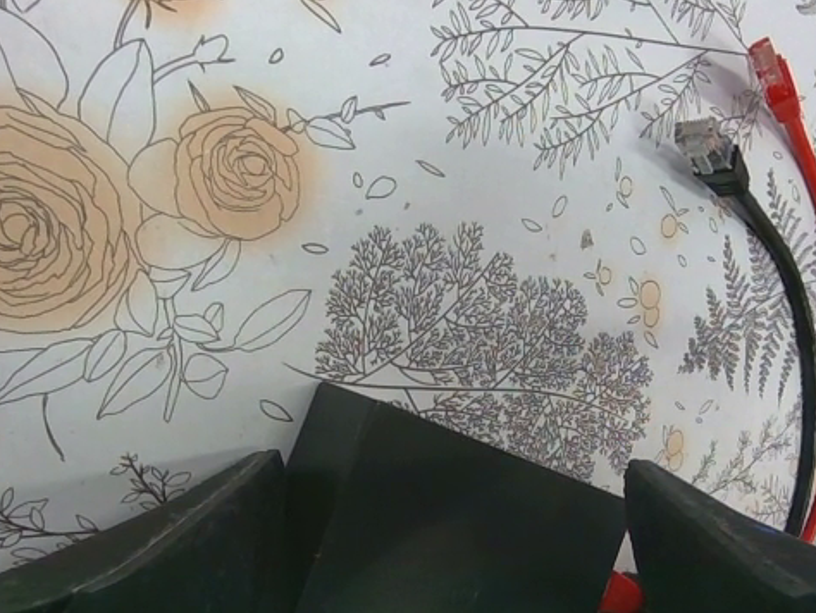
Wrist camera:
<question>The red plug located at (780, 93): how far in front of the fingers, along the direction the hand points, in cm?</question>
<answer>15.7 cm in the pointing direction.</answer>
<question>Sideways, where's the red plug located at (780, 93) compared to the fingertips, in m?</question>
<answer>That's 0.117 m to the right.</answer>
